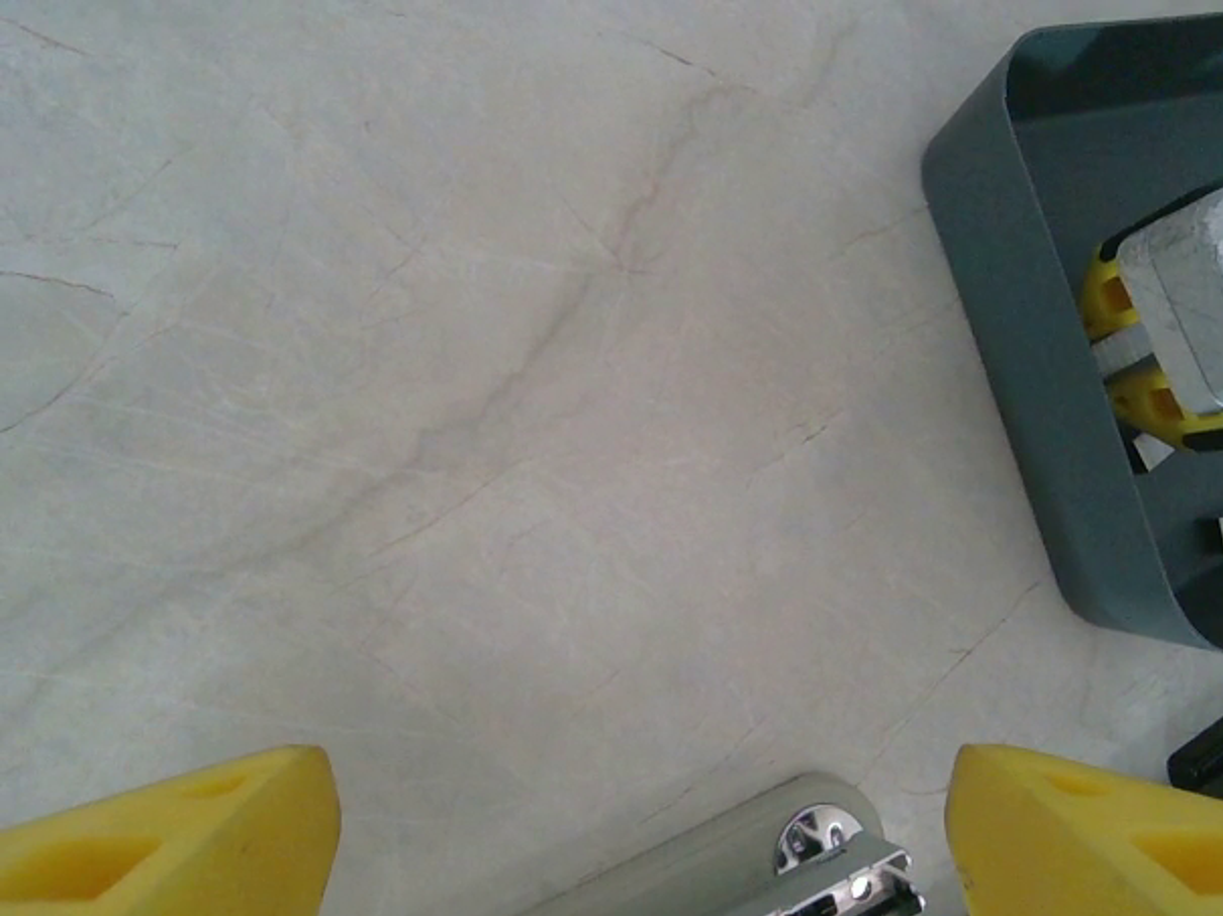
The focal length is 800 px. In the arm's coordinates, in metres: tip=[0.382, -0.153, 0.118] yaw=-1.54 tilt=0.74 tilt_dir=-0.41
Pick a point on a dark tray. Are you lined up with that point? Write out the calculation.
Dark tray: at (1098, 122)
Spot straight below the gripper: (486, 720)
Offset right in the image: about 0.211 m
Offset up in the image: about 0.201 m
Image right, in the arm's axes = (cos(yaw), sin(yaw)) = (cos(-1.54), sin(-1.54)) = (0.031, -1.000)
Image up, in the arm's axes = (-sin(yaw), cos(yaw)) = (1.000, 0.031)
Move = offset right * image right + offset up * image up = 0.211 * (0.031, -1.000) + 0.201 * (1.000, 0.031) = (0.208, -0.205) m
New position = tip + move = (0.382, -0.153) + (0.208, -0.205) = (0.590, -0.358) m
Distance to move = sqrt(0.208^2 + (-0.205)^2) = 0.292 m
Lined up (within 0.02 m)? 0.292 >= 0.02, so no
